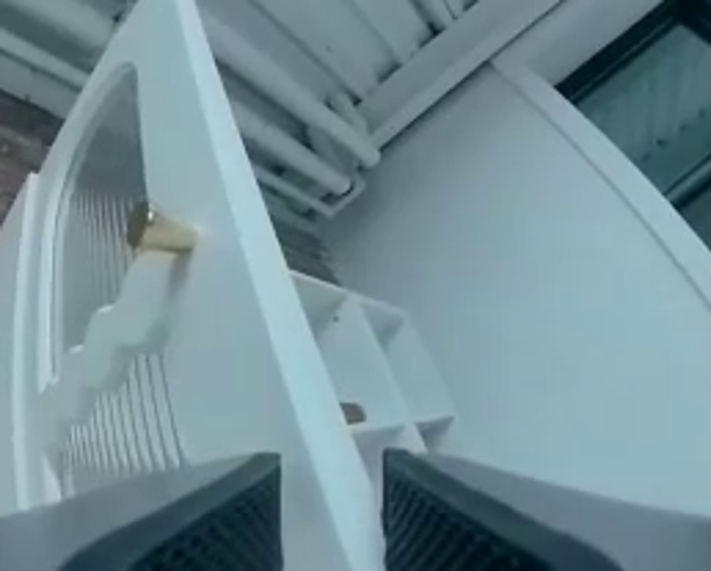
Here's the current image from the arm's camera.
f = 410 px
> What is the distance between the camera and the door panel at (241, 357)? I need it in centimeters. Answer in a sentence.
Along the camera's viewing axis, the door panel at (241, 357) is 12 cm out.
> Depth to the surface at (478, 86), please. I need it in centimeters. Answer in a sentence.
Along the camera's viewing axis, the surface at (478, 86) is 157 cm out.
> Measure how far the surface at (373, 150) and the surface at (208, 252) are from each other. I need it in centimeters. Answer in a sentence.
Measured point to point, the surface at (373, 150) and the surface at (208, 252) are 143 cm apart.
> Distance of the surface at (536, 205) from the lens? I need it in centimeters. Answer in a sentence.
The camera depth at the surface at (536, 205) is 137 cm.
